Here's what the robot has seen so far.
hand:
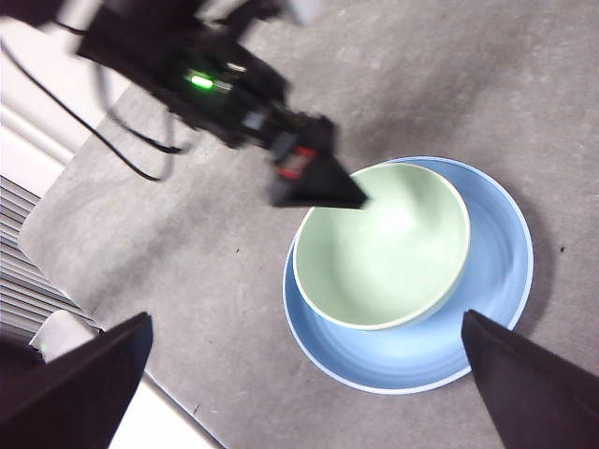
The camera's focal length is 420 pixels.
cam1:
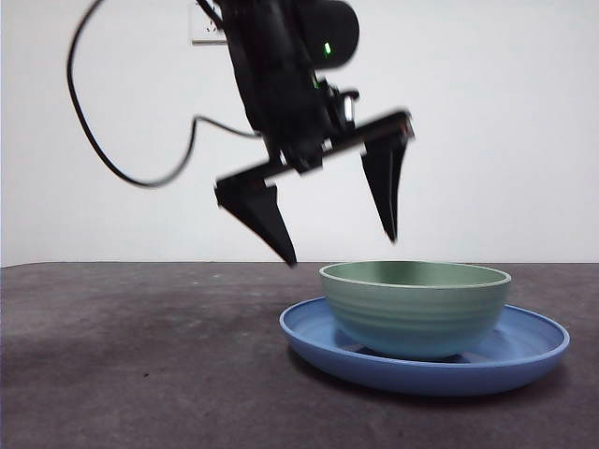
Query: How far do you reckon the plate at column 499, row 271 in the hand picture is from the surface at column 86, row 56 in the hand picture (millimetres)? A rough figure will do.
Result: 307 mm
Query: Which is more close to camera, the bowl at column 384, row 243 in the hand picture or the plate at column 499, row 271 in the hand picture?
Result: Pretty sure it's the plate.
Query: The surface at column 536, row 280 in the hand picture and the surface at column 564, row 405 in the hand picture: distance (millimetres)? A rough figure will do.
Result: It comes to 249 mm.
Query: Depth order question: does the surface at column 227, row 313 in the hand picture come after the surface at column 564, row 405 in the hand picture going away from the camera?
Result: yep
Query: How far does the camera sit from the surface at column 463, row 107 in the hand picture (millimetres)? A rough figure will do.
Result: I'd say 404 mm.
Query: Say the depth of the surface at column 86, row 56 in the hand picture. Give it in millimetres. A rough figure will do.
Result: 241 mm, roughly.
